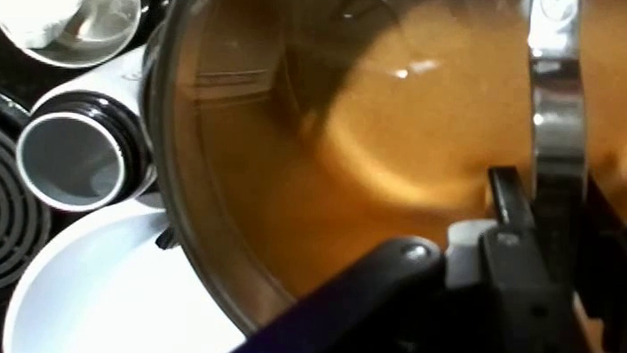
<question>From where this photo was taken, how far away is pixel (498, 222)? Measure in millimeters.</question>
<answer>137</answer>
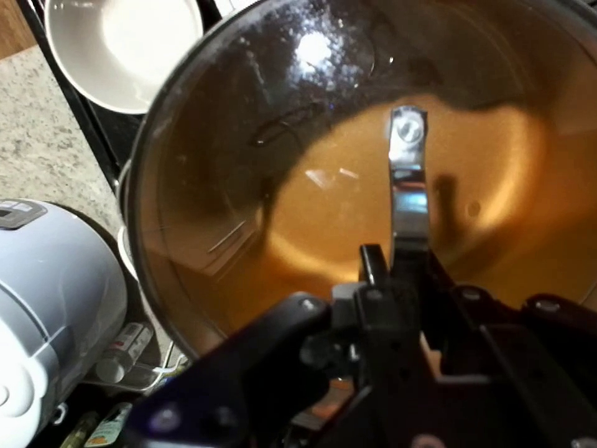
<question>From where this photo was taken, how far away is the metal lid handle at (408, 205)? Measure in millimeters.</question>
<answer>149</answer>
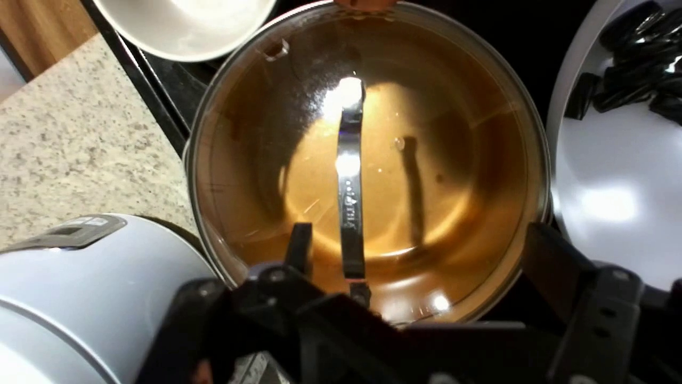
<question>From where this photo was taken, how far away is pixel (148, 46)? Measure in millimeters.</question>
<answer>293</answer>
